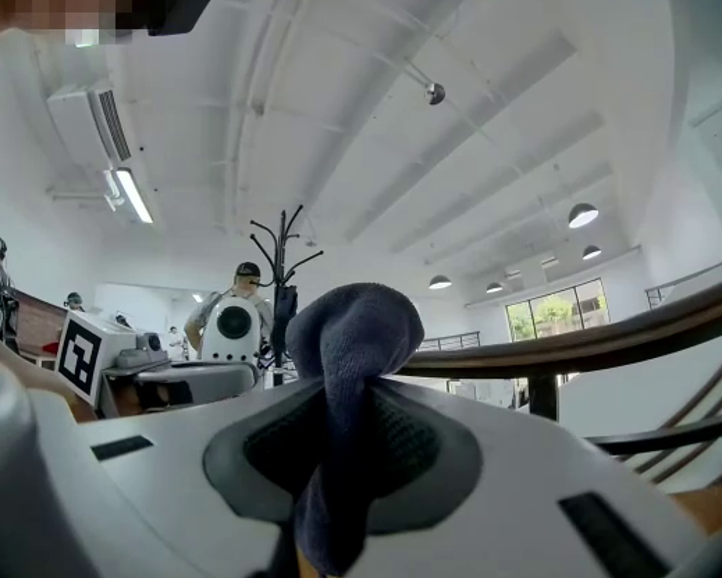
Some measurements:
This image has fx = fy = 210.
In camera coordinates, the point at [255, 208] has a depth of 4.23 meters.
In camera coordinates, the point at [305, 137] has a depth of 2.85 meters.
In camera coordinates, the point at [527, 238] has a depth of 6.15 meters.
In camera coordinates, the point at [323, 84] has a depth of 2.07 meters.
